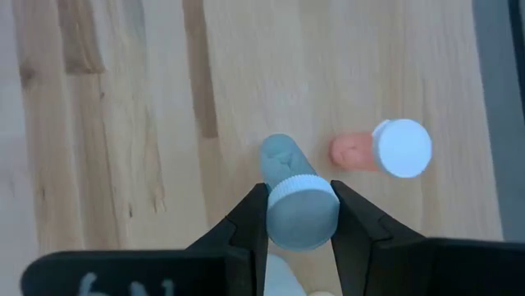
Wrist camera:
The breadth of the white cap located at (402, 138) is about 2.7 cm.
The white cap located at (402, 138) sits 11.7 cm from the camera.
